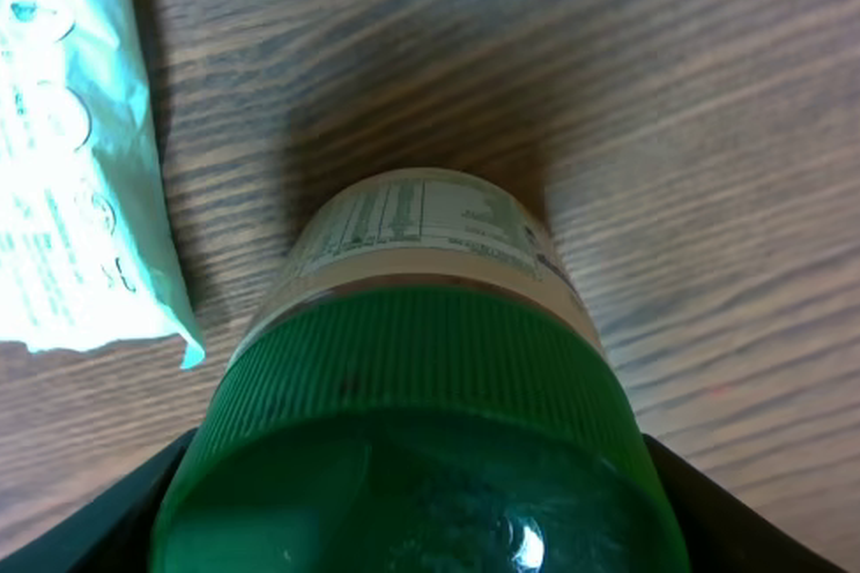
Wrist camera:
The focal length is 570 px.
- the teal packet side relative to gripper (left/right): left
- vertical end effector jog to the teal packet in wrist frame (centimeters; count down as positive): -2.2
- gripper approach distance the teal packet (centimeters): 3.5
